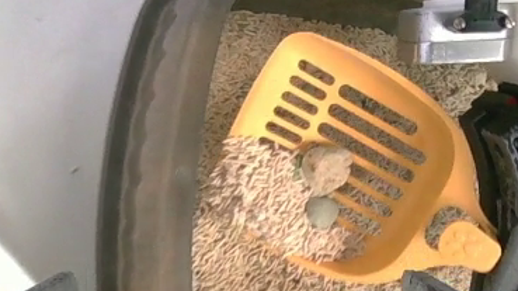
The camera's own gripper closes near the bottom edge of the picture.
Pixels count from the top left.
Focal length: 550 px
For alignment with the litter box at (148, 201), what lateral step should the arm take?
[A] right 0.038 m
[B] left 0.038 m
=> [B] left 0.038 m
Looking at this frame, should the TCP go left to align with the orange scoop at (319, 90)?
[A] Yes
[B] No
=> [B] No
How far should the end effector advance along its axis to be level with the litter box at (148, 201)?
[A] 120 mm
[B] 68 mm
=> [B] 68 mm
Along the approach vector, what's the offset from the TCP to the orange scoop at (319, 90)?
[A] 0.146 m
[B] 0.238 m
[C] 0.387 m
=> [A] 0.146 m
